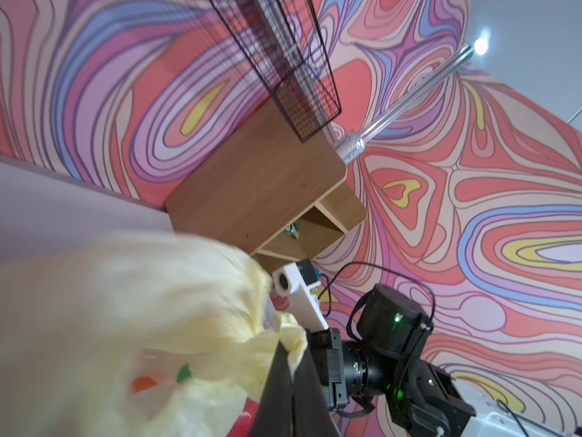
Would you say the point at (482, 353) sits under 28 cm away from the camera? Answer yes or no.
no

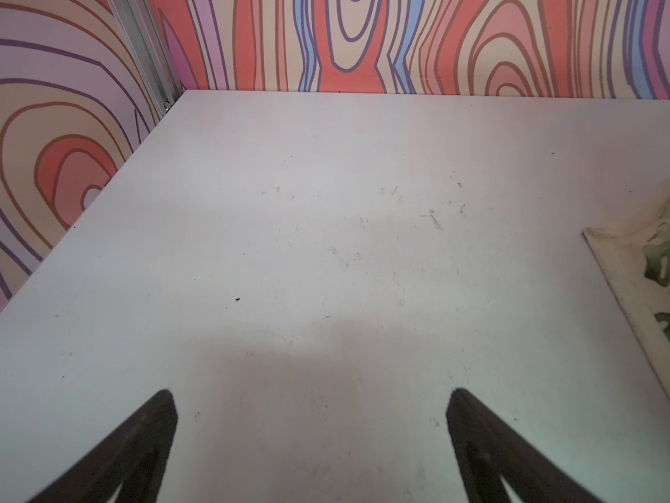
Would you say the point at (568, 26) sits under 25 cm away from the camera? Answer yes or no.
no

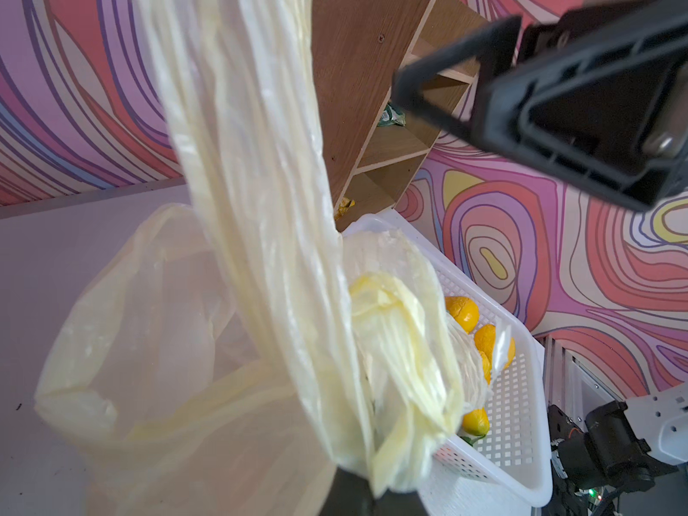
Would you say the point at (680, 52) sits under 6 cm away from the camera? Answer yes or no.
no

